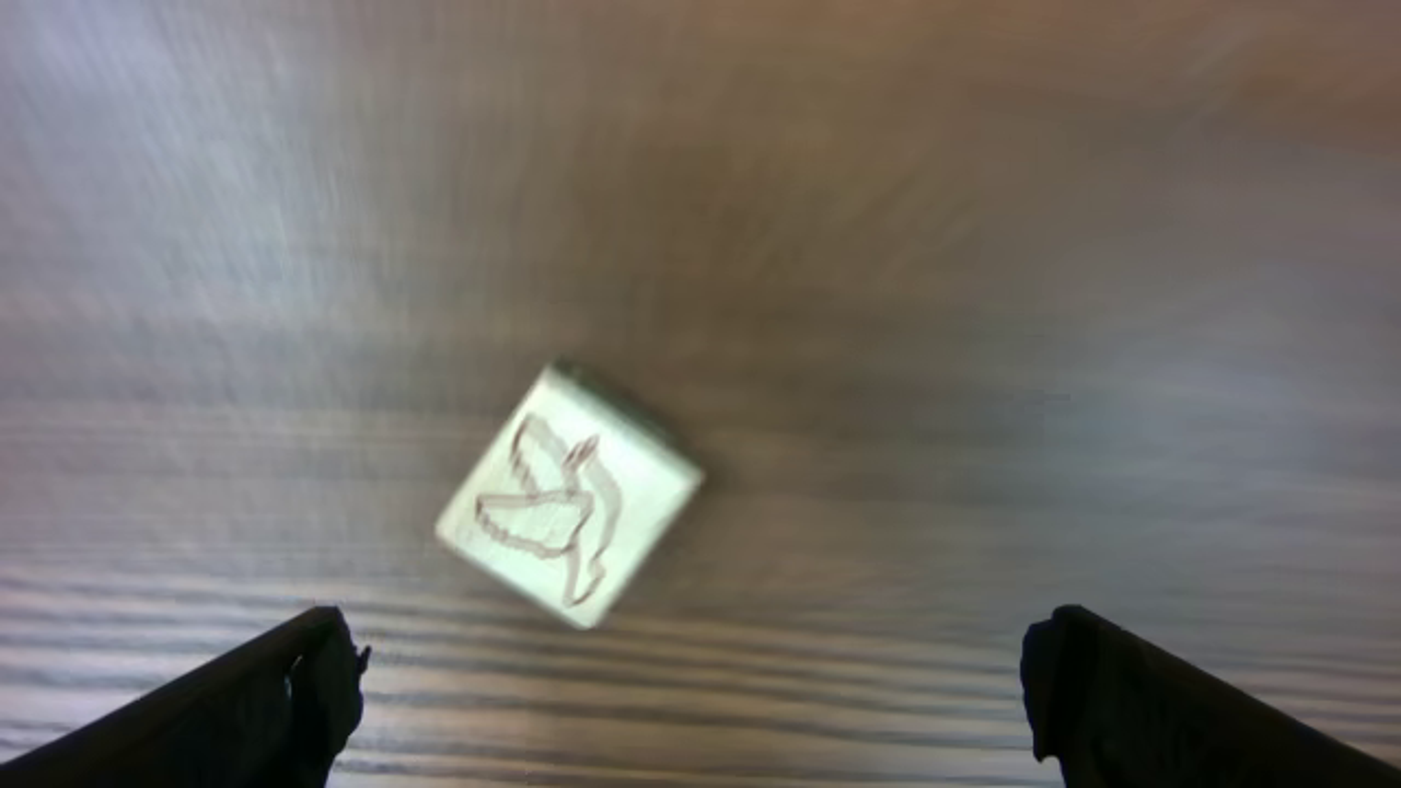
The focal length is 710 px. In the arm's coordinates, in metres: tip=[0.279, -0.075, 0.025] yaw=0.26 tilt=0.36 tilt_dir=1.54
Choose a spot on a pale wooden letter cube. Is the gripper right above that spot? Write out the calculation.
Pale wooden letter cube: at (565, 504)
Going straight down, the gripper lands at: (673, 549)
Error right in the picture ≈ -0.018 m
Error up in the picture ≈ 0.017 m
Picture right, in the arm's axes = (cos(yaw), sin(yaw)) = (cos(0.26), sin(0.26)) = (0.966, 0.257)
Picture up, in the arm's axes = (-sin(yaw), cos(yaw)) = (-0.257, 0.966)
Move = error right * picture right + error up * picture up = -0.018 * (0.966, 0.257) + 0.017 * (-0.257, 0.966) = (-0.022, 0.012) m
Goal = tip + move = (0.279, -0.075) + (-0.022, 0.012) = (0.257, -0.063) m
Length of the move = sqrt((-0.022)^2 + 0.012^2) = 0.025 m
Lined up (within 0.02 m)? 0.025 >= 0.02, so no
